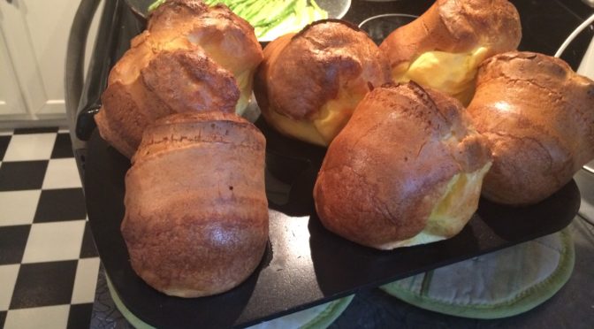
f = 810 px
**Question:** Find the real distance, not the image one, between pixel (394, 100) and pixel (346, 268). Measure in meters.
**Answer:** 0.25

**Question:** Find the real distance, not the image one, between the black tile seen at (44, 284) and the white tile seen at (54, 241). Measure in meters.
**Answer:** 0.18

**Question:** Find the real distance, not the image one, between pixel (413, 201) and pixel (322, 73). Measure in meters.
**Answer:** 0.25

